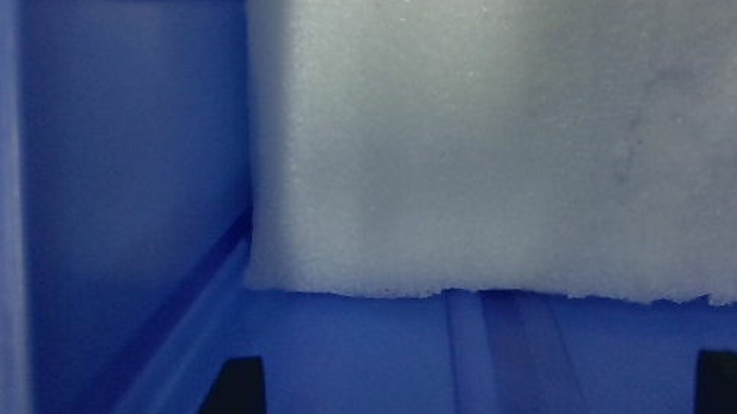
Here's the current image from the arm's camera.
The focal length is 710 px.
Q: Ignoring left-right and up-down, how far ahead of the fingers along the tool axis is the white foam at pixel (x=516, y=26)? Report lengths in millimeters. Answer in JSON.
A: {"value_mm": 60}
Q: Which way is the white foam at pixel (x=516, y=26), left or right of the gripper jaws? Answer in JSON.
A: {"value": "right"}
